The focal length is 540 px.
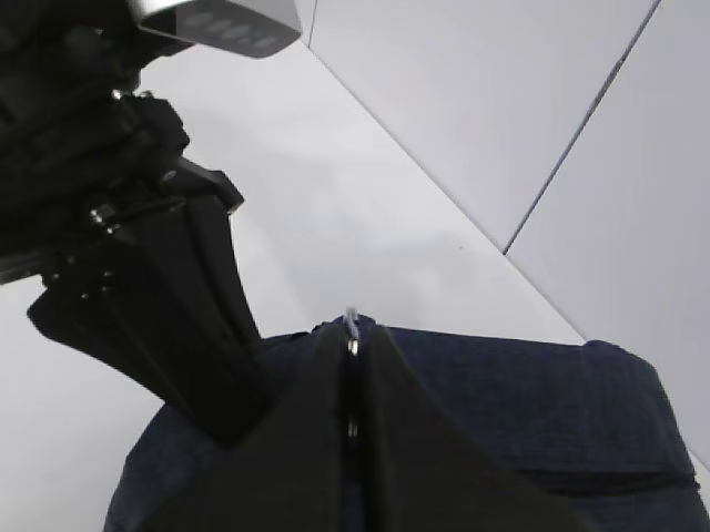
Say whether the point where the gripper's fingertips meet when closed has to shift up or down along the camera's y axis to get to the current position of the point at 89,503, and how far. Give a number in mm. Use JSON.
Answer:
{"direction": "down", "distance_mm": 128}

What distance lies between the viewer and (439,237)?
55.0 cm

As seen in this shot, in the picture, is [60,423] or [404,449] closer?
[404,449]

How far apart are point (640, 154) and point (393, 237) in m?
0.225

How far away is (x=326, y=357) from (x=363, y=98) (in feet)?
2.137

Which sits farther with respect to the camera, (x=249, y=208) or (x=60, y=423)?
(x=249, y=208)

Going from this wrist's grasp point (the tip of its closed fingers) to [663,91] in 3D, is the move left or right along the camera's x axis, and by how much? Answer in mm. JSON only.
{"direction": "right", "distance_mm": 218}

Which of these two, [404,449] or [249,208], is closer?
[404,449]

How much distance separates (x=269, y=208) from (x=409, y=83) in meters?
0.231

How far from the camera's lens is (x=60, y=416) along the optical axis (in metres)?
0.358

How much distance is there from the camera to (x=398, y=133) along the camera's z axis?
66.8 cm

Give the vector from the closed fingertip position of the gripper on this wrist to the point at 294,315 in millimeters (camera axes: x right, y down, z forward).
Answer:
(-51, 32, 326)

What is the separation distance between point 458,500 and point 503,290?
1.545 ft

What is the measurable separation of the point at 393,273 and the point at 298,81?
33.4 cm

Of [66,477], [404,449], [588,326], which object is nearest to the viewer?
[404,449]

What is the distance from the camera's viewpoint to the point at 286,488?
0.064m

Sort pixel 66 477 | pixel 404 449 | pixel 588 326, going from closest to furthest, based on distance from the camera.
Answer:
1. pixel 404 449
2. pixel 66 477
3. pixel 588 326

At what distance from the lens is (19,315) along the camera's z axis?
1.320 feet

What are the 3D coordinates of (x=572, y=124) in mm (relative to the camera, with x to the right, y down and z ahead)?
(179, -101, 456)

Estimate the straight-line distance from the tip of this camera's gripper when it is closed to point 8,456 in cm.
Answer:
32.0

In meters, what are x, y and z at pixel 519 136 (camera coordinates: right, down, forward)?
(0.151, -0.101, 0.507)

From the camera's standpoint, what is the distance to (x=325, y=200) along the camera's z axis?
55.7cm

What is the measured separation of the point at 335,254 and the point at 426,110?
21.6 cm

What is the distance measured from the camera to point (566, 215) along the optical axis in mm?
483

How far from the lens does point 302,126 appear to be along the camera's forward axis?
0.640 meters

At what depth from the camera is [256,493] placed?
0.063 m

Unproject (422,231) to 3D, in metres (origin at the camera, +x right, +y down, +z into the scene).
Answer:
(0.065, -0.015, 0.552)
